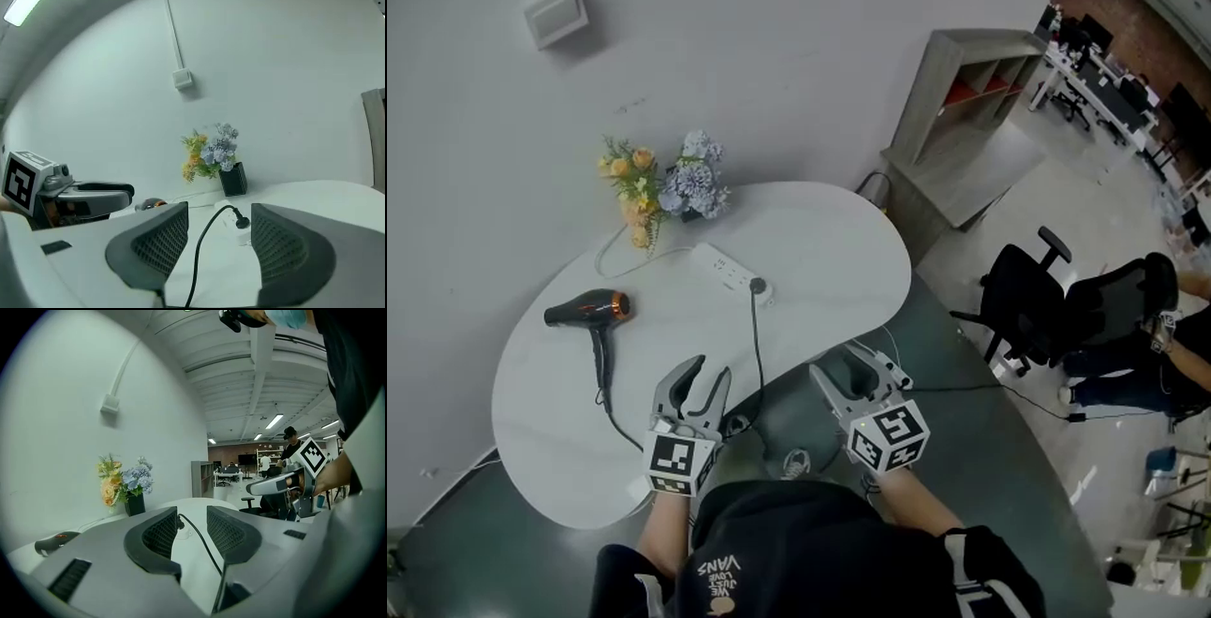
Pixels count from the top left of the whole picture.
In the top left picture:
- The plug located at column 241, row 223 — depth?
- 327 millimetres.
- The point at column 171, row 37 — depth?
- 673 millimetres.
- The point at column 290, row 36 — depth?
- 520 millimetres.
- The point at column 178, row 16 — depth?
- 648 millimetres.
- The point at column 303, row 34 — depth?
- 498 millimetres.
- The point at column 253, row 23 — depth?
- 560 millimetres.
